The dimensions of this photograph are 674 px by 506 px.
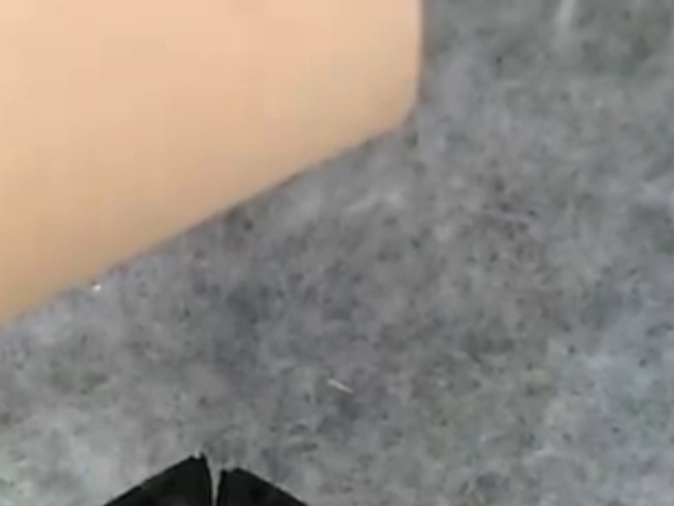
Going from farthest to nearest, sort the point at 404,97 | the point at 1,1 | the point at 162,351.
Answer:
the point at 162,351, the point at 404,97, the point at 1,1

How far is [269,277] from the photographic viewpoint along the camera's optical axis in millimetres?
130

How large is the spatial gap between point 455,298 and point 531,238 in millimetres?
13

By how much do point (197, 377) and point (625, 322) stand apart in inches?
2.45

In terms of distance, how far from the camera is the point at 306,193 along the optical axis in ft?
0.42

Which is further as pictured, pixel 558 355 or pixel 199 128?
pixel 558 355

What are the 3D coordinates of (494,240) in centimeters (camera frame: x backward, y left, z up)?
(-13.3, -2.2, 0.2)

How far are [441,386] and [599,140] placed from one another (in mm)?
40

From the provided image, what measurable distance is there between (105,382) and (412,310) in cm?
4.5

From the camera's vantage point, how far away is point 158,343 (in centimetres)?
13.0

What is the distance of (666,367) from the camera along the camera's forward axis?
13.7cm

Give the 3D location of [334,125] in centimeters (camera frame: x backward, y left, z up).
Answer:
(-9.0, 0.0, 1.2)

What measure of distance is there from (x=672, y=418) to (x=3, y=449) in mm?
98

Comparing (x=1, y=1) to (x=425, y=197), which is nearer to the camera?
(x=1, y=1)

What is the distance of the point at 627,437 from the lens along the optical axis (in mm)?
138

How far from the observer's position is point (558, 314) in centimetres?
13.5

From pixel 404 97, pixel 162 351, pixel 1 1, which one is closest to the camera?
pixel 1 1

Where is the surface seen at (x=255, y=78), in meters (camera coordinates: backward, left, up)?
(-0.080, 0.007, 0.015)

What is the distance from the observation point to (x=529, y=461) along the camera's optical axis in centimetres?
13.7

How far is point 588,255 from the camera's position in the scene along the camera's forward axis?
134 mm

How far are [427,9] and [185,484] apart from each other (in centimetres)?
7.0

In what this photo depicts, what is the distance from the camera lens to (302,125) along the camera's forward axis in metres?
0.09
